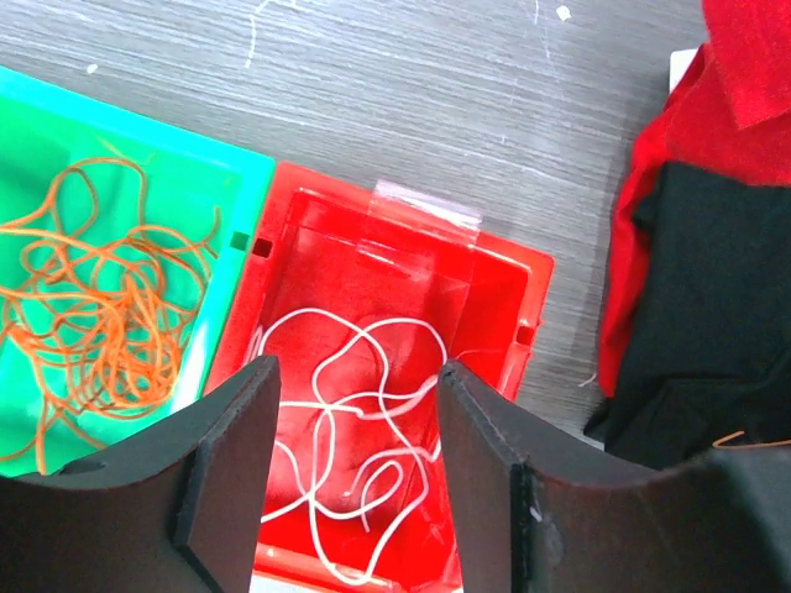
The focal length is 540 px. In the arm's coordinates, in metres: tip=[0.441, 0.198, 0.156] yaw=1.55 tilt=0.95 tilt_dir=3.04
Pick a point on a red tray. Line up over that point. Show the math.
Red tray: at (359, 256)
Spot straight below the gripper: (331, 355)
Error right in the image ≈ 0.014 m
Error up in the image ≈ 0.052 m
Image right, in the arm's axes = (cos(yaw), sin(yaw)) = (cos(1.55), sin(1.55)) = (0.021, 1.000)
Image up, in the arm's axes = (-sin(yaw), cos(yaw)) = (-1.000, 0.021)
Move = error right × image right + error up × image up = 0.014 × (0.021, 1.000) + 0.052 × (-1.000, 0.021) = (-0.052, 0.015) m
Goal = tip + move = (0.441, 0.198) + (-0.052, 0.015) = (0.389, 0.213) m
Length of the move = √((-0.052)² + 0.015²) = 0.054 m
Lined up before the move (within 0.02 m)? 0.054 ≥ 0.02, so no
